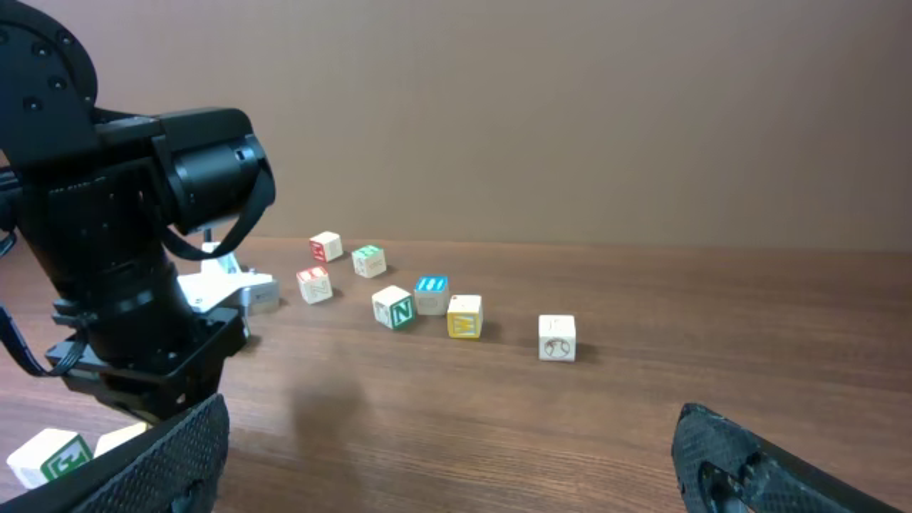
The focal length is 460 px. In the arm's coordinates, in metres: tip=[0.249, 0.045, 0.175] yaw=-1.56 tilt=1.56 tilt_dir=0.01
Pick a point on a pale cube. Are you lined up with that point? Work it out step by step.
Pale cube: at (556, 325)
Going straight down, the gripper lands: below the image
Offset right in the image ~ 0.078 m
Offset up in the image ~ 0.264 m
Image right, in the arm's axes = (cos(yaw), sin(yaw)) = (cos(-1.56), sin(-1.56)) = (0.011, -1.000)
Image up, in the arm's axes = (-sin(yaw), cos(yaw)) = (1.000, 0.011)
Move = offset right * image right + offset up * image up = 0.078 * (0.011, -1.000) + 0.264 * (1.000, 0.011) = (0.265, -0.075) m
Target = tip + move = (0.249, 0.045) + (0.265, -0.075) = (0.514, -0.030) m
Length of the move = sqrt(0.265**2 + (-0.075)**2) = 0.275 m
Lined up (within 0.02 m)? 0.275 >= 0.02, so no
